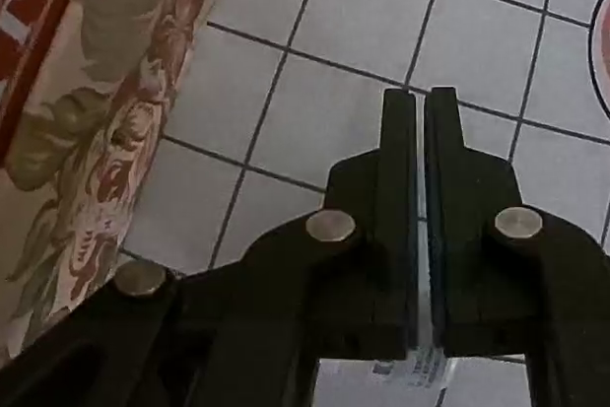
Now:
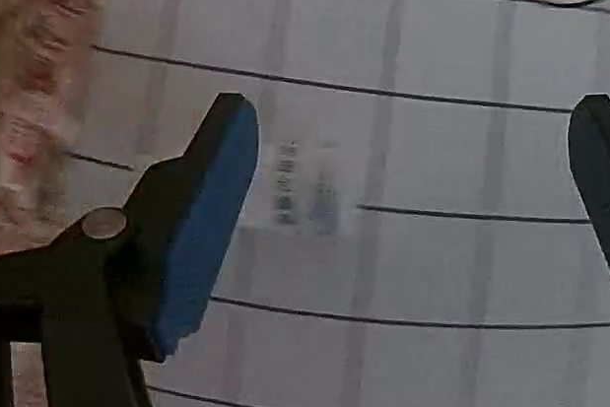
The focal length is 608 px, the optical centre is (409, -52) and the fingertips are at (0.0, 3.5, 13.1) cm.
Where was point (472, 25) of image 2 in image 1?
[584, 171]
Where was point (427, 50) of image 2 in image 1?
[537, 194]
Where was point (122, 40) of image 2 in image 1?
[203, 136]
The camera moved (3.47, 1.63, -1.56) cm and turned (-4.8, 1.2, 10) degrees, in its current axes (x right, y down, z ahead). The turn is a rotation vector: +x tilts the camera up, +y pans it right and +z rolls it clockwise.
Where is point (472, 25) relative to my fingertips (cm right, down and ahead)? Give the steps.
Match in image 1: (584, 171)
Lens distortion: too large to triangulate
Estimated depth ≈ 17.0 cm
Right of the camera = (x - centre x) × depth / focal length = (472 - 409) × 17.0 / 608 = 1.8 cm
Down from the camera = (y - centre y) × depth / focal length = (25 - (-52)) × 17.0 / 608 = 2.2 cm
From the fingertips = (right, down, depth) - fingertips = (1.8, 2.2, 17.0) - (0.0, 3.5, 13.1) = (1.8, -1.3, 3.9) cm
Between the fingers? no
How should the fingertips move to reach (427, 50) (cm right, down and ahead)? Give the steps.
Match in image 1: (537, 194)
Lens distortion: too large to triangulate
Estimated depth ≈ 16.6 cm
Right of the camera = (x - centre x) × depth / focal length = (427 - 409) × 16.6 / 608 = 0.5 cm
Down from the camera = (y - centre y) × depth / focal length = (50 - (-52)) × 16.6 / 608 = 2.8 cm
From the fingertips = (right, down, depth) - fingertips = (0.5, 2.8, 16.6) - (0.0, 3.5, 13.1) = (0.5, -0.7, 3.5) cm
Between the fingers? no
